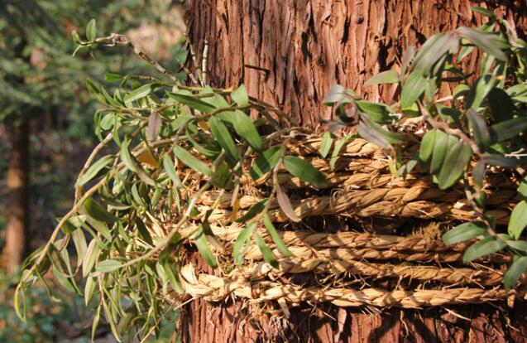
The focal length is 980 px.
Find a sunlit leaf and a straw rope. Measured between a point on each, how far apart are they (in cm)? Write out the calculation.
Sunlit leaf: pixel (454, 164), depth ≈ 82.9 cm
Straw rope: pixel (332, 294), depth ≈ 95.4 cm
Difference in the image plane ≈ 15.6 cm
Depth difference = 95.4 − 82.9 = 12.5 cm
Distance = √(difference in the image plane² + depth difference²) = √(15.6² + 12.5²) = 20.0 cm
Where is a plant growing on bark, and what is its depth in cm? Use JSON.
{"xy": [457, 124], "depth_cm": 85.4}
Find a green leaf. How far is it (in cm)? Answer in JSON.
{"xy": [486, 41], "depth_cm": 80.3}
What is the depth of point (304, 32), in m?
1.007
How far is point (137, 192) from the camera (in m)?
0.982
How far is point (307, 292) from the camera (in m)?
0.961
